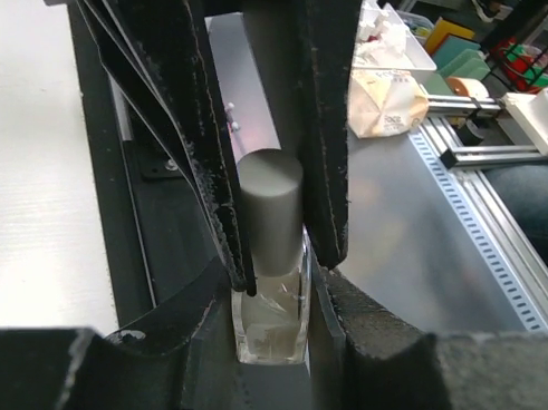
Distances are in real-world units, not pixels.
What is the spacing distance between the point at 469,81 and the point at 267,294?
2.404 meters

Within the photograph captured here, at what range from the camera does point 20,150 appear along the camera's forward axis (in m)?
0.459

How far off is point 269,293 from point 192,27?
0.068 m

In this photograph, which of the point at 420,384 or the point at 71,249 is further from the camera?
the point at 71,249

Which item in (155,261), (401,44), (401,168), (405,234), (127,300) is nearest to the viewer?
(127,300)

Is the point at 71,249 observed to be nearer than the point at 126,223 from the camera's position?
Yes

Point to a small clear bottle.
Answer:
[267,335]

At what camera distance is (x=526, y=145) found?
836 mm

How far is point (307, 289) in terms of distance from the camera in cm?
11.6

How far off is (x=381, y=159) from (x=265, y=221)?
0.604 m

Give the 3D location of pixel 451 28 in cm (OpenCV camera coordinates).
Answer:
(96.9, -96.5, 236.0)

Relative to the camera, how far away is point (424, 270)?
1.888 ft

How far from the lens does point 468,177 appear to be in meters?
0.728

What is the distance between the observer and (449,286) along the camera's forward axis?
1.885 feet

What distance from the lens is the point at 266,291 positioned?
0.114m

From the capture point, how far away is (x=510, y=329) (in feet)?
1.874

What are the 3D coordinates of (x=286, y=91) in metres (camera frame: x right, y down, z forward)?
(0.003, -0.025, 0.095)

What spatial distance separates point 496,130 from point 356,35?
889 millimetres
